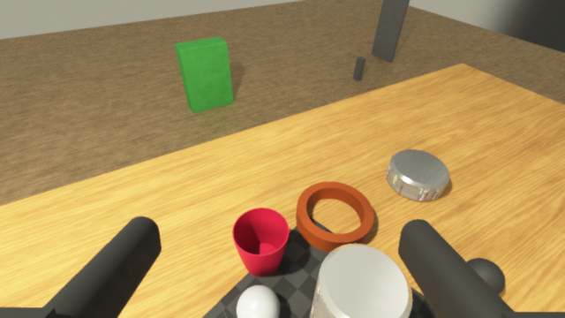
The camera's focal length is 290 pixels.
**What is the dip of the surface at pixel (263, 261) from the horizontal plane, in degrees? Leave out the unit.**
84

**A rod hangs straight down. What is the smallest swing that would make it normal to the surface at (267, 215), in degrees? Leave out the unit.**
84

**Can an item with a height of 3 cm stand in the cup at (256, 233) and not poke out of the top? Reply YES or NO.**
YES

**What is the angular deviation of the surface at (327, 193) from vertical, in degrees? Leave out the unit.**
0

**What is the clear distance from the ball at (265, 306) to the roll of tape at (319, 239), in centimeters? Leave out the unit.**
8

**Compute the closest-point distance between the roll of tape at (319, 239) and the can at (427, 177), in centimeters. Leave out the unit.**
6

